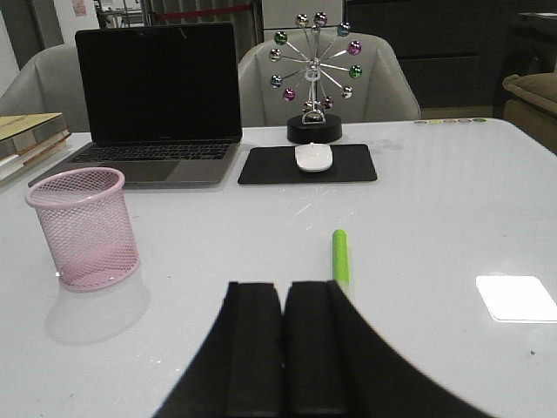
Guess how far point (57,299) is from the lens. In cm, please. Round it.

Around 42cm.

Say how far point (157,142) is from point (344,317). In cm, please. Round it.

Roughly 77cm.

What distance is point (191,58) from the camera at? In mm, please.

The camera is 785mm from point (191,58).

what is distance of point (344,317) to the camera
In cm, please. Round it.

About 10cm from the camera.

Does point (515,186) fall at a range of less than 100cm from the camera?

yes

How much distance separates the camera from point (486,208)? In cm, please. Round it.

I'd estimate 53cm.

